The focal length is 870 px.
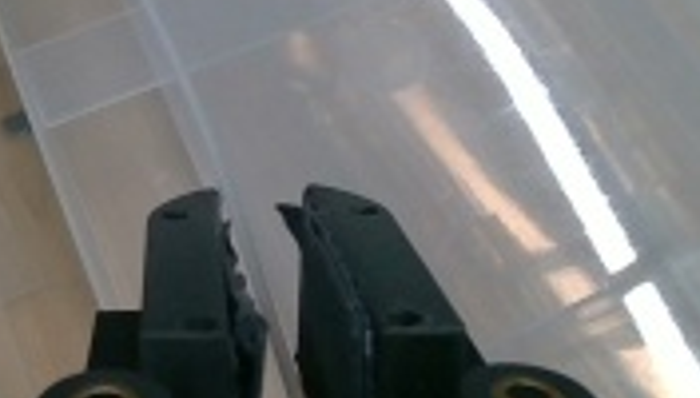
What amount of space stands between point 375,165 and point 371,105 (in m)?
0.019

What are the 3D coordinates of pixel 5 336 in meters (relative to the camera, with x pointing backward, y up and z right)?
(-0.272, -0.046, -0.114)

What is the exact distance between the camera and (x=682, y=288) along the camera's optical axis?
0.796ft

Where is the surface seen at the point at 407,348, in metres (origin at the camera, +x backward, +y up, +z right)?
(-0.076, -0.013, 0.005)

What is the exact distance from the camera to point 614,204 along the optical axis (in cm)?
24.9

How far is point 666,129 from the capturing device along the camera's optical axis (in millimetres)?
256

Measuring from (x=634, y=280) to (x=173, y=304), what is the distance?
18.5cm

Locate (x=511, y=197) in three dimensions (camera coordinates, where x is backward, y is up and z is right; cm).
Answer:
(-24.9, 0.0, 4.2)

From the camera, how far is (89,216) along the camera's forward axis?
289mm

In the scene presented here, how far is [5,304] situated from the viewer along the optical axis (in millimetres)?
276

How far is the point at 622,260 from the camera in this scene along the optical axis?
0.244 meters

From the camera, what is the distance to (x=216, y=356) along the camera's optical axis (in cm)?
7.6

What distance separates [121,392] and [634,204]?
20.4 centimetres

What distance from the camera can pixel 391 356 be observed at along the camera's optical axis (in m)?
0.076

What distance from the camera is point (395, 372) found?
7.6 cm
